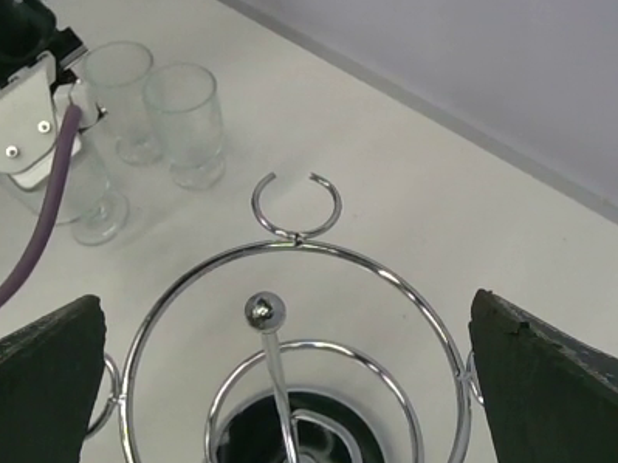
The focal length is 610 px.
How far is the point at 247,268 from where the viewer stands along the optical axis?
56.5cm

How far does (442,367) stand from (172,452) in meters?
0.228

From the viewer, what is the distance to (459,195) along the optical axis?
615 millimetres

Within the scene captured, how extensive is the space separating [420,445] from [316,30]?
20.68 inches

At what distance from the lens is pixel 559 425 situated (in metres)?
0.100

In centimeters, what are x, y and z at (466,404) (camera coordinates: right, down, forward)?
(6.6, 7.3, 25.4)

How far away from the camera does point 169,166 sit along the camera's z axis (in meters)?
0.639

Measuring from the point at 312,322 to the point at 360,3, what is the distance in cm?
38.1

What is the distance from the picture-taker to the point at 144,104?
1.781 feet

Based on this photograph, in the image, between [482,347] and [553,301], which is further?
[553,301]

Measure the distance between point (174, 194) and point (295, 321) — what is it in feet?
0.621

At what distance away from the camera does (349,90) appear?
2.313ft

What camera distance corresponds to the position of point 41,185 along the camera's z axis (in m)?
0.309

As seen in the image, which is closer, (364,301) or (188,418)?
(188,418)

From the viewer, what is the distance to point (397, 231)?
0.590 m

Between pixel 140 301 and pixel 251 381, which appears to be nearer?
pixel 251 381

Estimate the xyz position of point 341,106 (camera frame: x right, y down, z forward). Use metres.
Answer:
(0.037, -0.143, 0.691)
